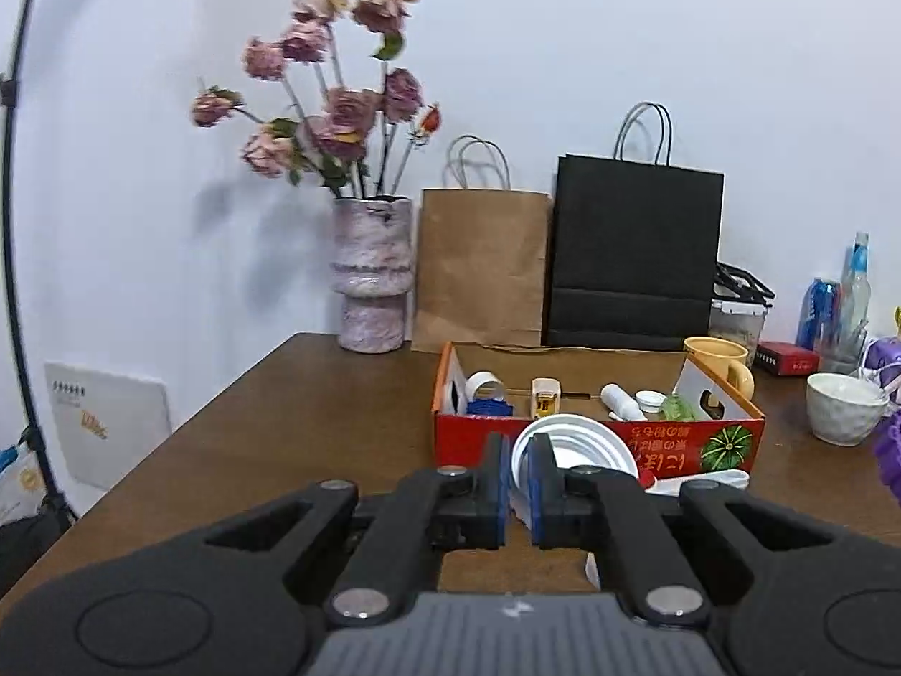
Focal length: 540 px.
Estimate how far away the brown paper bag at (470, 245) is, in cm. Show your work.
Physical span ≈ 21.2 cm
Opposite edges: (418, 241), (546, 251)
Span in the image = √((546 - 418)² + (251 - 241)²) = 128 px
Depth = focal length × physical span / span in the image = 540 × 21.2 / 128 = 89.4 cm
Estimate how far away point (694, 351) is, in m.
0.725
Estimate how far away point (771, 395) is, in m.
0.775
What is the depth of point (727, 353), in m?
0.748
